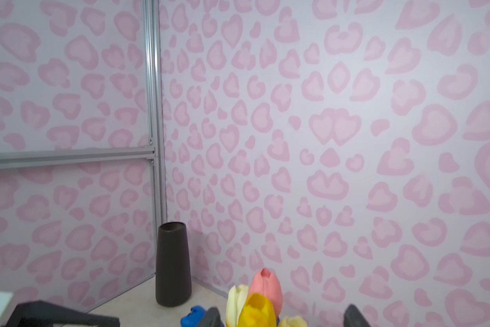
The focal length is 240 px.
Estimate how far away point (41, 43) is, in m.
0.556
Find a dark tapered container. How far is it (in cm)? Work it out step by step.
Location: (174, 285)
Edge pixels: (156, 264), (189, 264)
Apparent size = 189 − 156 = 33 px
Real size ≈ 8.7 cm
Depth = focal length × real size ÷ apparent size = 240 × 8.7 ÷ 33 = 63.3 cm
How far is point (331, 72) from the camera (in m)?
0.533
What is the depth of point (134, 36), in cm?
72.4
